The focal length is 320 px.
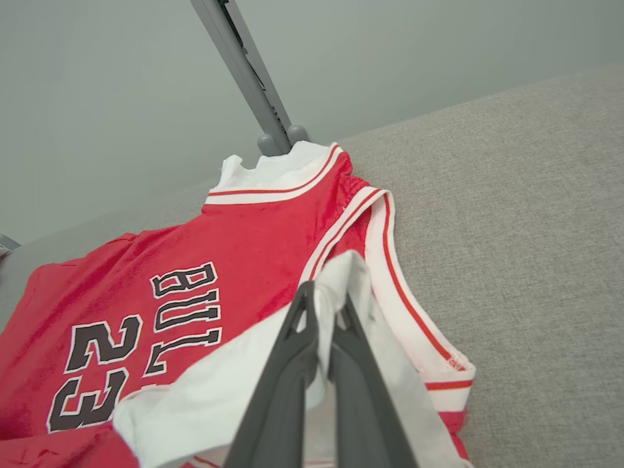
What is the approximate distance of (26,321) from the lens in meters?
0.31

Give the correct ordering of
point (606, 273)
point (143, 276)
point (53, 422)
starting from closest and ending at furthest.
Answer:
point (606, 273)
point (53, 422)
point (143, 276)

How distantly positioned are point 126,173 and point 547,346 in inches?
34.99

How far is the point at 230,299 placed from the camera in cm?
24.0

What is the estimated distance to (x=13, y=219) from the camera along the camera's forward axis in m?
0.95

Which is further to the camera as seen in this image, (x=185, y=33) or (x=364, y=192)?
(x=185, y=33)

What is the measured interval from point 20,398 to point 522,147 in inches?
17.93

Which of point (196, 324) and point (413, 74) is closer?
point (196, 324)

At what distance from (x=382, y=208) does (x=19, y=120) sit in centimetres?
86.8

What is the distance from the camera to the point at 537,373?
14.5 centimetres

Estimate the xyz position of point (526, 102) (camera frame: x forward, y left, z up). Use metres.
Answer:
(0.296, -0.196, 0.120)

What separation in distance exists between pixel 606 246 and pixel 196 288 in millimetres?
279

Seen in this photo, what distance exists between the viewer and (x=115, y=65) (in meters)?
0.62

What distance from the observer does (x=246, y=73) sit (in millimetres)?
621

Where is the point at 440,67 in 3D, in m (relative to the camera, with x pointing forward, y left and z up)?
(0.588, -0.228, 0.296)

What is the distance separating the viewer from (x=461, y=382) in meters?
0.14

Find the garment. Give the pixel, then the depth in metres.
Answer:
[113, 286], 0.296 metres

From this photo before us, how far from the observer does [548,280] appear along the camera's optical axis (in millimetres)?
174
